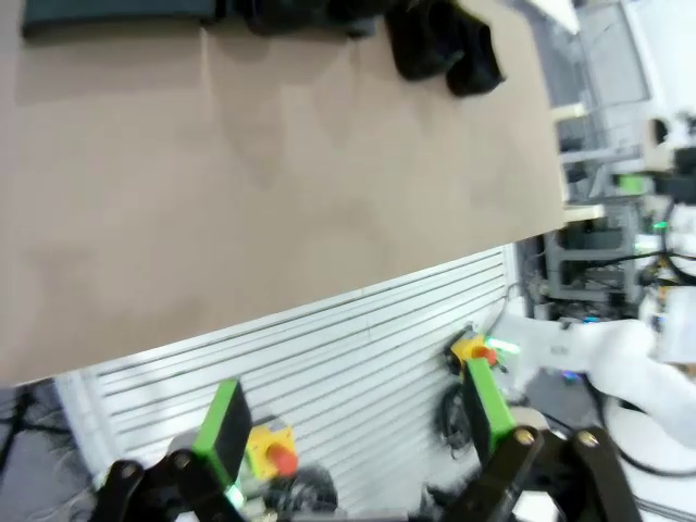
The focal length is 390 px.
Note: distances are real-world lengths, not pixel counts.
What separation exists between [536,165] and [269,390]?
29.95 inches

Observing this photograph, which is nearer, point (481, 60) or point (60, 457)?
point (481, 60)

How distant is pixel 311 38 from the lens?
483 mm

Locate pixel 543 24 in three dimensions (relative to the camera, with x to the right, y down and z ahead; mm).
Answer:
(1779, -2250, 2871)

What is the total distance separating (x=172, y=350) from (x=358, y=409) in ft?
1.214

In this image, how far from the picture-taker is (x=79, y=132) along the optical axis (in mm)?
324

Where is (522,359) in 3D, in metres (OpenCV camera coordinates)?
(0.410, 0.221, 0.870)

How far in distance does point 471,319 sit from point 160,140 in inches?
30.54

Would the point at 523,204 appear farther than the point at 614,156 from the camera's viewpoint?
No

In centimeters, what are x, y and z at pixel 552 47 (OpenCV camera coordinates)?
(188.5, -205.5, 295.5)

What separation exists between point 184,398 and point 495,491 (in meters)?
0.550

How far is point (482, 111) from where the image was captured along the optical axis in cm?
71.5

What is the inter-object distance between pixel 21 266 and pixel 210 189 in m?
0.227

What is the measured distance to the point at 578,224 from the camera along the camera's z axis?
2.386m

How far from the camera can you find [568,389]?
285.0 cm

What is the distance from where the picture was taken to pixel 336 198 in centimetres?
51.8

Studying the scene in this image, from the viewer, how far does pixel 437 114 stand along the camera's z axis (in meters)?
0.633

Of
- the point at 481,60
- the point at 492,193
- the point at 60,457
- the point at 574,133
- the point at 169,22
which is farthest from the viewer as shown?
the point at 574,133

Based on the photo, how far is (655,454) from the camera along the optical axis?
2310mm

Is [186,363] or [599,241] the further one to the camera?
[599,241]

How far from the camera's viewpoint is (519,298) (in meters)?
1.040

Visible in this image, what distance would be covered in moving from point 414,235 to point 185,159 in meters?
0.356

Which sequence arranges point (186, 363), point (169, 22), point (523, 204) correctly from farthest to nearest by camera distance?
point (523, 204), point (186, 363), point (169, 22)
